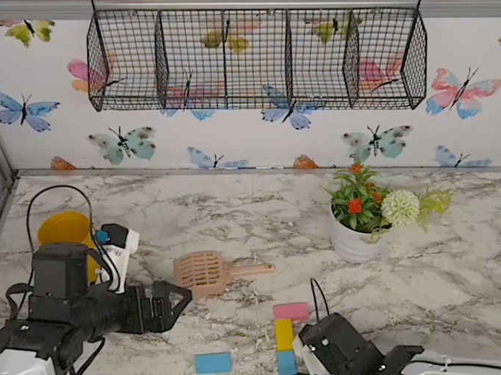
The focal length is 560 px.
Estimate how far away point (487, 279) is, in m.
1.06
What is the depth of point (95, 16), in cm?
94.5
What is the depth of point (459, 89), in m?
1.12
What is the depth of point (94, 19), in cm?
94.0
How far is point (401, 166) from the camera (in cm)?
126.5
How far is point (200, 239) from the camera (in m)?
1.12
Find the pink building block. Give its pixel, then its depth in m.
(283, 312), 1.023 m
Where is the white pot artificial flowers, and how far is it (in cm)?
(363, 213), 97.0 cm
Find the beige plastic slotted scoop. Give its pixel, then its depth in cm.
(202, 273), 104.7 cm
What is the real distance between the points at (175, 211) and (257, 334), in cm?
33.3
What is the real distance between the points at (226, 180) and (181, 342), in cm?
39.8
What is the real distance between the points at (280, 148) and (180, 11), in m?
0.39
